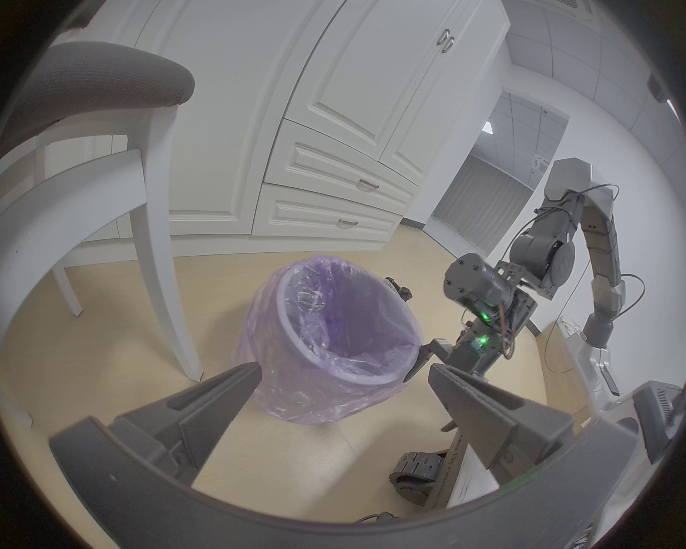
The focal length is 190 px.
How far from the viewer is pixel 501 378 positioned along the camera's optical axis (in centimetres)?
63.1

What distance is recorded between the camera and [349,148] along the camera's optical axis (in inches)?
20.82

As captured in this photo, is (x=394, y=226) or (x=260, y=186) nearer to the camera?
(x=260, y=186)

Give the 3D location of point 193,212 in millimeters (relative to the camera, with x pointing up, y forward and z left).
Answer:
(170, 402, 403)

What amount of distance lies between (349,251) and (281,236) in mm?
398

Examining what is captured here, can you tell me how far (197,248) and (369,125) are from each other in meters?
0.677

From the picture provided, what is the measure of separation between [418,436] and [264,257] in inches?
28.51

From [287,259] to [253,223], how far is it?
7.58 inches

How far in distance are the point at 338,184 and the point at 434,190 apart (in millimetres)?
1971

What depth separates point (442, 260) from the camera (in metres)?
1.686

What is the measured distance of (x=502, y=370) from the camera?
68.3cm

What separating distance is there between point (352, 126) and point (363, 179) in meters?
0.205

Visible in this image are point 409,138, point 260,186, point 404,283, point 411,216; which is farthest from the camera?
point 411,216

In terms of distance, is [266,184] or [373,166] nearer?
[266,184]

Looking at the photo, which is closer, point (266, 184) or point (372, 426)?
point (372, 426)

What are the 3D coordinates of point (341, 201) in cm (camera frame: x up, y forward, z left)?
(28.1, 67.7, 0.6)

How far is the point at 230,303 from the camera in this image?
440 mm

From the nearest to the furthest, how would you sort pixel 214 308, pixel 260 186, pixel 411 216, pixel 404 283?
pixel 214 308 → pixel 260 186 → pixel 404 283 → pixel 411 216

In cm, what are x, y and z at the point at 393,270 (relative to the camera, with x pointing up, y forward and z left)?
(2.8, 101.6, -28.3)

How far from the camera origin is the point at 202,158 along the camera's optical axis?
1.078 feet

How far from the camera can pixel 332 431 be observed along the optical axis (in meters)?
0.307

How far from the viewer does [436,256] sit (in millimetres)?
1689

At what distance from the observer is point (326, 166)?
53.5cm
